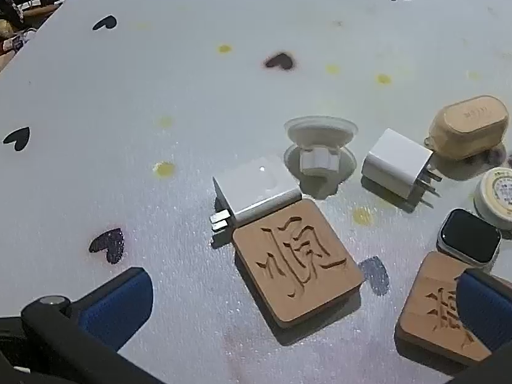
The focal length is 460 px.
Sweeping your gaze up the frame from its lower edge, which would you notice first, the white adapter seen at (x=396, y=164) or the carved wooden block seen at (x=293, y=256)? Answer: the carved wooden block
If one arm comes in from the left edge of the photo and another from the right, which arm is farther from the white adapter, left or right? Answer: left
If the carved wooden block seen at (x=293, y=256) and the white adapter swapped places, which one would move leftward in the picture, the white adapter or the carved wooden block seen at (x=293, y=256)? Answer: the white adapter
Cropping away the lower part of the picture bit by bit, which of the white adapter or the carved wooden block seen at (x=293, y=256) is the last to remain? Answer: the white adapter
